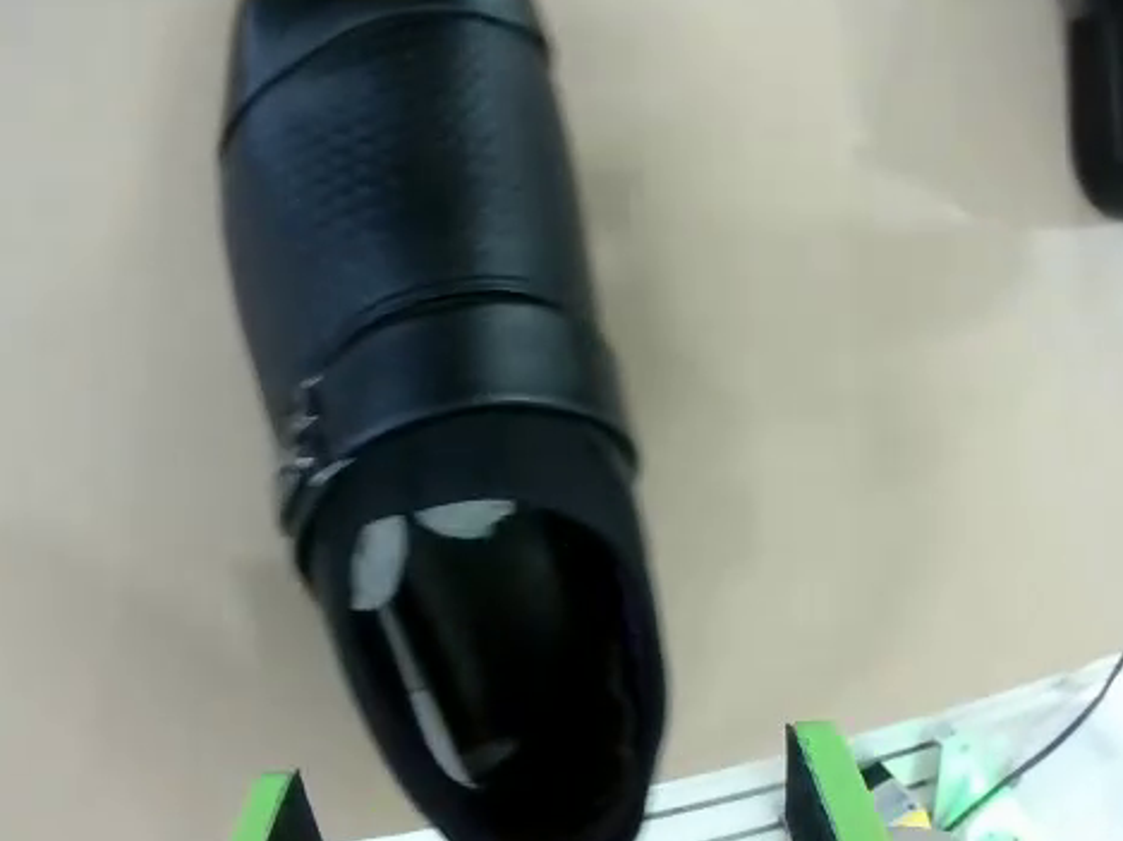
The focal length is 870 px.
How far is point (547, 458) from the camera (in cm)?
15.7
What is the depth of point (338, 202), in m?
0.17
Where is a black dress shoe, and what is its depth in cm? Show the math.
Position in the image: (398, 192)
Edges: (282, 447), (617, 379)
Apparent size = √((617 − 282)² + (447 − 379)²) = 342 px
Real size ≈ 7.0 cm
Depth = focal length × real size ÷ apparent size = 870 × 7.0 ÷ 342 = 17.8 cm
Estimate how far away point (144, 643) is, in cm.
25.2
